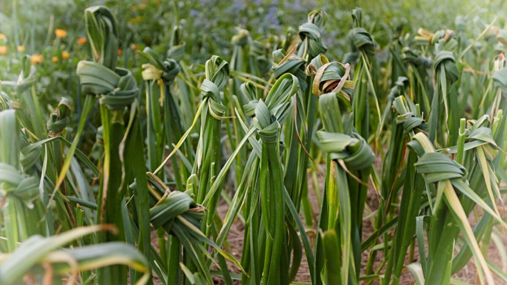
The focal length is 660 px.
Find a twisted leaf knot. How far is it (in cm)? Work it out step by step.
Pixel: (108, 83)
Edges: (77, 68), (135, 98)
Size in pixels = sqrt((135 - 77)^2 + (98 - 68)^2) = 65 px
Actual size: about 8.0 cm
Distance from the camera = focal length * actual size / size in pixels = 660 * 8.0 / 65 = 81.2 cm
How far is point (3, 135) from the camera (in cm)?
84.9
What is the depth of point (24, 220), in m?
0.87
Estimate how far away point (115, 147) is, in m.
0.84
